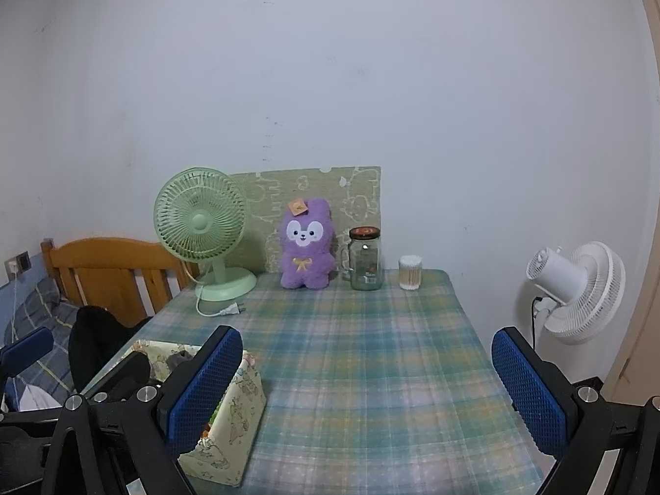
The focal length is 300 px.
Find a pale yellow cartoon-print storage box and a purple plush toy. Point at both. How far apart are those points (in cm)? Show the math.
Pale yellow cartoon-print storage box: at (220, 455), depth ≈ 21.6 cm
Purple plush toy: at (307, 234), depth ≈ 71.9 cm
Gap across the image ≈ 22.9 cm
Depth gap = 71.9 - 21.6 = 50.3 cm
Straight-line distance = √(gap across the image² + depth gap²) = √(22.9² + 50.3²) = 55.3 cm
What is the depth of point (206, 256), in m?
0.61
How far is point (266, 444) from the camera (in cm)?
30.8
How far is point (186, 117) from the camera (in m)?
0.69
